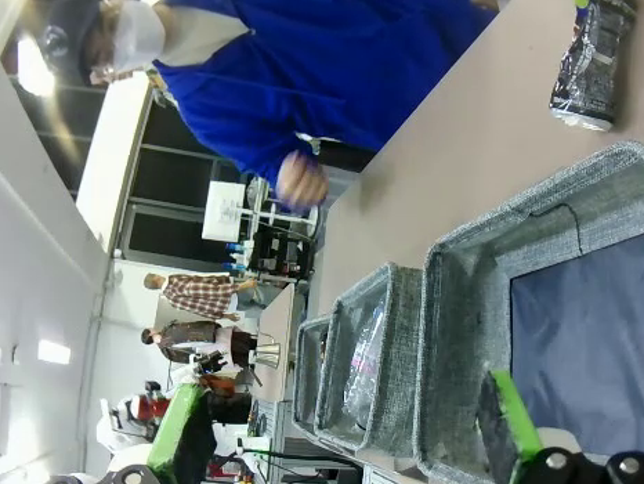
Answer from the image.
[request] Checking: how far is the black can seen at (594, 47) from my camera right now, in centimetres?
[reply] 33.3
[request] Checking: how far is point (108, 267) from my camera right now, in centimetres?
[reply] 507.8
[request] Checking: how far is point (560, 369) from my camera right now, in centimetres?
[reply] 37.7
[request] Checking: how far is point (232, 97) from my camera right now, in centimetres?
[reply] 93.2
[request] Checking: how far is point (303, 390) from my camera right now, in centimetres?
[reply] 105.0
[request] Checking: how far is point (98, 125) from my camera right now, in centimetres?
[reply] 462.3
